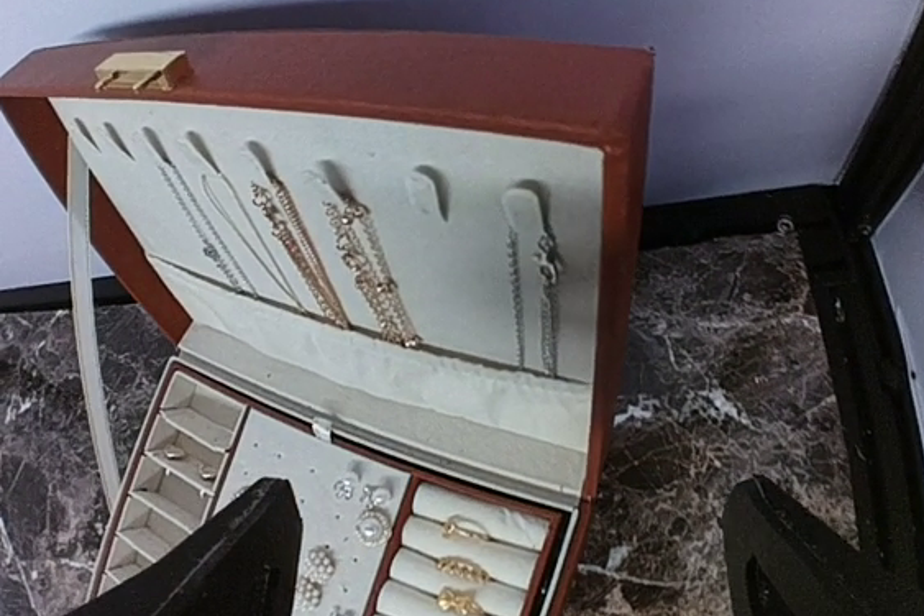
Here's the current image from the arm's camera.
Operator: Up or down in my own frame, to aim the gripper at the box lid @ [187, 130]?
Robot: The gripper should go up.
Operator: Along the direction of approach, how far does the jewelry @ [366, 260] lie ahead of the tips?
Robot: Approx. 7.8 cm.
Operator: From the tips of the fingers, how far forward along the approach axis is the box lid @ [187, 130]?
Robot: About 7.9 cm along the axis.
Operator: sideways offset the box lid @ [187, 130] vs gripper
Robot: Something like 9.4 cm left.
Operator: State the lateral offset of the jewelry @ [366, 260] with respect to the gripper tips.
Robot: Just about 4.2 cm left.
